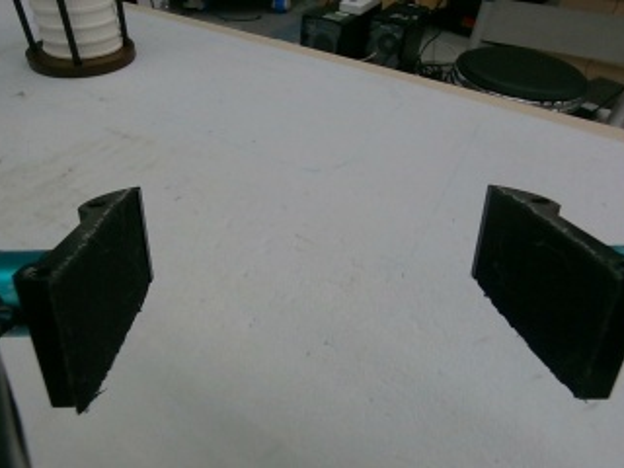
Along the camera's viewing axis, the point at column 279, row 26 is 265 cm out.
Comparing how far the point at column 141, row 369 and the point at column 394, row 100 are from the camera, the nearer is the point at column 141, row 369.
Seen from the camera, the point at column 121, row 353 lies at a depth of 19 cm.
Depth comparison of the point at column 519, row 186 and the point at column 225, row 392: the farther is the point at column 519, row 186.
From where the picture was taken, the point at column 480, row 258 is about 11 cm away.
